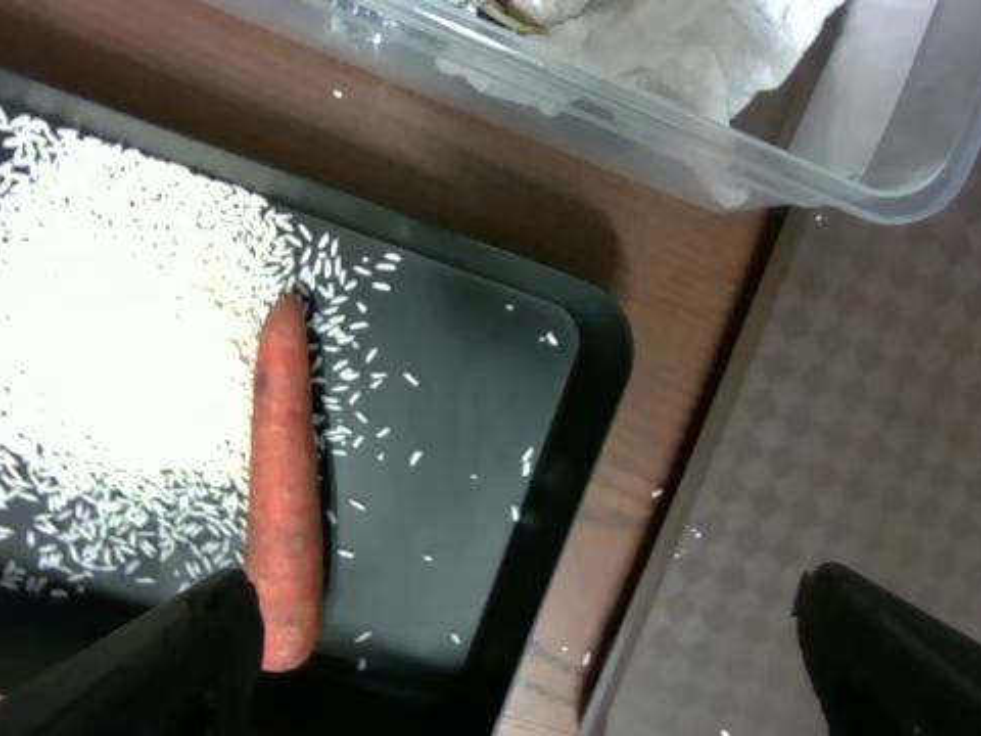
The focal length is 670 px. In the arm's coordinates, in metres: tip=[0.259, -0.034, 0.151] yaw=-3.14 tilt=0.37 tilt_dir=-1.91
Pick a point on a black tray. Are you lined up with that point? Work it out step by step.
Black tray: pixel (477, 409)
Spot straight below the gripper: (465, 412)
Error right in the picture ≈ 0.005 m
Error up in the picture ≈ 0.002 m
Picture right, in the arm's axes = (cos(yaw), sin(yaw)) = (cos(-3.14), sin(-3.14)) = (-1.000, -0.002)
Picture up, in the arm's axes = (-sin(yaw), cos(yaw)) = (0.002, -1.000)
Move = error right × picture right + error up × picture up = 0.005 × (-1.000, -0.002) + 0.002 × (0.002, -1.000) = (-0.005, -0.002) m
New position = tip + move = (0.259, -0.034) + (-0.005, -0.002) = (0.254, -0.036) m
Length of the move = √((-0.005)² + (-0.002)²) = 0.005 m
Lined up (within 0.02 m)? 0.005 < 0.02, so yes
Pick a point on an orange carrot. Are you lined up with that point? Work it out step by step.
Orange carrot: pixel (285, 481)
Spot straight below the gripper: (465, 412)
Error right in the picture ≈ -0.063 m
Error up in the picture ≈ -0.020 m
Picture right, in the arm's axes = (cos(yaw), sin(yaw)) = (cos(-3.14), sin(-3.14)) = (-1.000, -0.002)
Picture up, in the arm's axes = (-sin(yaw), cos(yaw)) = (0.002, -1.000)
Move = error right × picture right + error up × picture up = -0.063 × (-1.000, -0.002) + (-0.020) × (0.002, -1.000) = (0.063, 0.020) m
New position = tip + move = (0.259, -0.034) + (0.063, 0.020) = (0.322, -0.014) m
Length of the move = √(0.063² + 0.020²) = 0.066 m
Lined up (within 0.02 m)? 0.066 ≥ 0.02, so no
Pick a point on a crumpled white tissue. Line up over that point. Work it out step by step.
Crumpled white tissue: pixel (685, 41)
Spot straight below the gripper: (465, 412)
Error right in the picture ≈ 0.068 m
Error up in the picture ≈ 0.127 m
Picture right, in the arm's axes = (cos(yaw), sin(yaw)) = (cos(-3.14), sin(-3.14)) = (-1.000, -0.002)
Picture up, in the arm's axes = (-sin(yaw), cos(yaw)) = (0.002, -1.000)
Move = error right × picture right + error up × picture up = 0.068 × (-1.000, -0.002) + 0.127 × (0.002, -1.000) = (-0.068, -0.127) m
New position = tip + move = (0.259, -0.034) + (-0.068, -0.127) = (0.191, -0.161) m
Length of the move = √((-0.068)² + (-0.127)²) = 0.144 m
Lined up before moving (within 0.02 m)? 0.144 ≥ 0.02, so no
